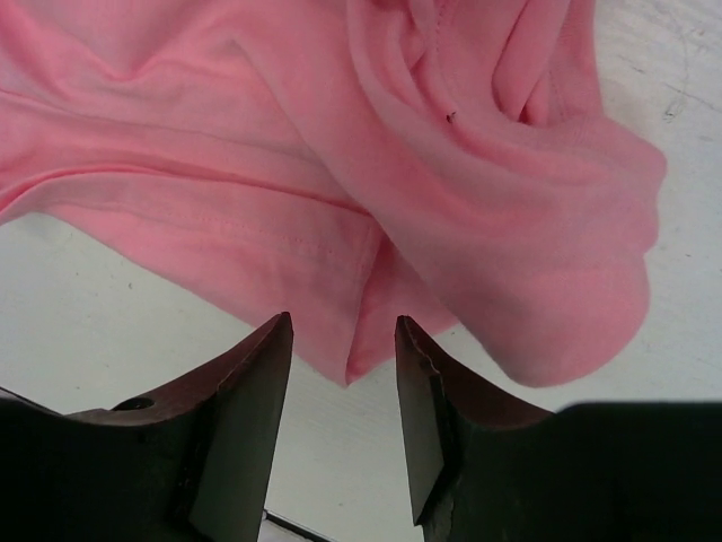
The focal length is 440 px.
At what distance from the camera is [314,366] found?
0.198 m

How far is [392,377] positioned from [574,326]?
0.103 m

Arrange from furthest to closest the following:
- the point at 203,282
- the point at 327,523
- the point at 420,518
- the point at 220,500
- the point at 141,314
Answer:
the point at 327,523 > the point at 141,314 > the point at 203,282 > the point at 420,518 > the point at 220,500

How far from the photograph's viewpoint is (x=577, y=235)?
4.01 inches

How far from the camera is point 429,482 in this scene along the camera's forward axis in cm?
8.3

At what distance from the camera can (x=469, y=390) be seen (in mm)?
86

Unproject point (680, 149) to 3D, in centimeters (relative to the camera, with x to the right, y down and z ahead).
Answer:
(9.1, -3.7, 12.5)

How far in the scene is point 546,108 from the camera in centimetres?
12.0

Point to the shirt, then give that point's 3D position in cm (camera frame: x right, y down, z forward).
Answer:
(339, 158), at (-0.7, -3.5, 12.8)

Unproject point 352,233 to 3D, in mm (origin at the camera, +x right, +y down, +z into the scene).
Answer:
(-3, -16, 164)

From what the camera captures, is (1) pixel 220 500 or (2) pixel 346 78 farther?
(2) pixel 346 78

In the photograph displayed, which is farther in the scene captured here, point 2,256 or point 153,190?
point 2,256

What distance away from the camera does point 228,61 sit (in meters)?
0.143

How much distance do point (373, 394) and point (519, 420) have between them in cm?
14.1

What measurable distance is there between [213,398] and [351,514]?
215 millimetres

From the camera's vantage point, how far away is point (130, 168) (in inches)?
6.82

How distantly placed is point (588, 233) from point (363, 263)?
0.085m

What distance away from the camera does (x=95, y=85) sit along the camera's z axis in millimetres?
159
